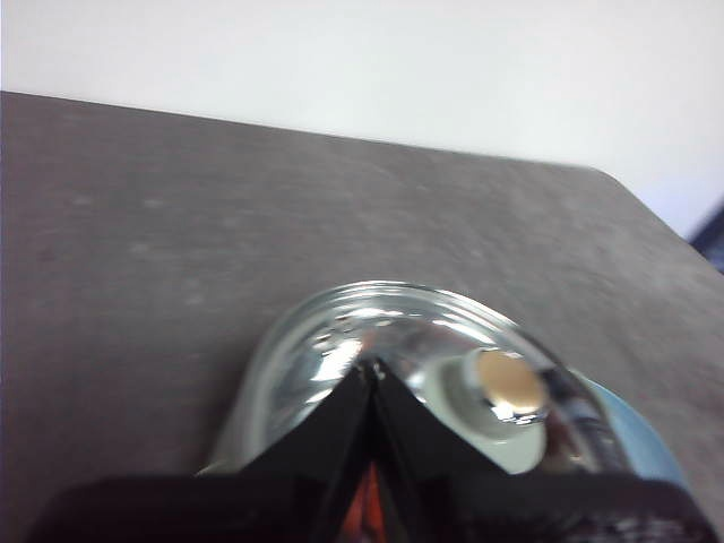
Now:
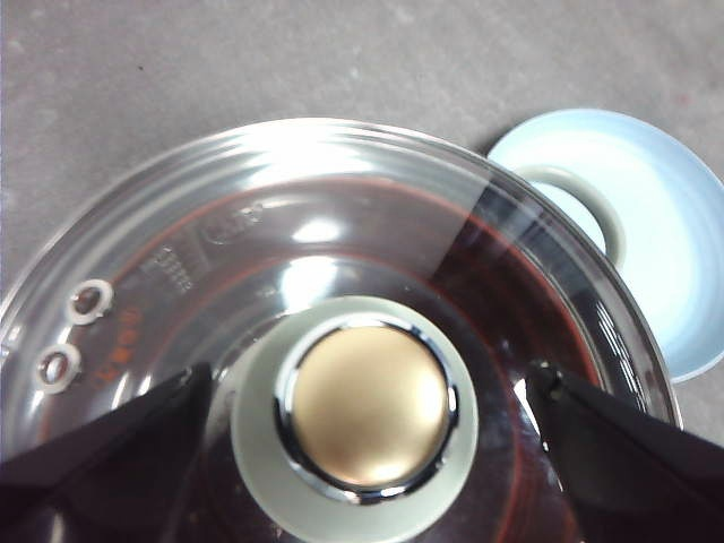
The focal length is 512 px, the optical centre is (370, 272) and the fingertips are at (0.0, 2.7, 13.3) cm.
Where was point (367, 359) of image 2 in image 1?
[507, 364]
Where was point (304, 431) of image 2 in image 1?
[484, 384]
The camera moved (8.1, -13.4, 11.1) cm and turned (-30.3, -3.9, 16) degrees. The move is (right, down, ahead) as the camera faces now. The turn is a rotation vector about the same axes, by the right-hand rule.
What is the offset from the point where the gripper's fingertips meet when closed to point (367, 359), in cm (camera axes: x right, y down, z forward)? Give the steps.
In image 1: (507, 364)
Lens distortion: small
Without the rotation = (507, 364) rotated by (30.3, 3.9, -16) degrees = (538, 34)
Parallax in y = 34 - 359 = -325 px
Pixels from centre = 34 - 272 = -238 px
Depth = (focal length * move down - pixels from centre * move ahead) / parallax = (512 * (-13.4) - (-238) * 11.1) / (-325) = (-6860.8 - (-2641.8)) / (-325) = -4219 / (-325) = 13.0 cm
Right of the camera = (x - centre x) * depth / focal length = (367 - 370) * 13.0 / 512 = -0.1 cm
Down from the camera = (y - centre y) * depth / focal length = (359 - 272) * 13.0 / 512 = 2.2 cm
Offset = (right, down, depth) - fingertips = (-0.1, 2.2, 13.0) - (0.0, 2.7, 13.3) = (-0.1, -0.5, -0.3) cm
Between the fingers? yes
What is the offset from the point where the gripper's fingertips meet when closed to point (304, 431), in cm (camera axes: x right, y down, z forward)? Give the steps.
In image 1: (484, 384)
Lens distortion: small
Without the rotation = (484, 384) rotated by (30.3, 3.9, -16) degrees = (516, 64)
Parallax in y = 64 - 431 = -367 px
Pixels from centre = 64 - 272 = -208 px
Depth = (focal length * move down - pixels from centre * move ahead) / parallax = (512 * (-13.4) - (-208) * 11.1) / (-367) = (-6860.8 - (-2308.8)) / (-367) = -4552 / (-367) = 12.4 cm
Right of the camera = (x - centre x) * depth / focal length = (304 - 370) * 12.4 / 512 = -1.6 cm
Down from the camera = (y - centre y) * depth / focal length = (431 - 272) * 12.4 / 512 = 3.9 cm
Offset = (right, down, depth) - fingertips = (-1.6, 3.9, 12.4) - (0.0, 2.7, 13.3) = (-1.6, 1.2, -0.9) cm
Between the fingers? yes
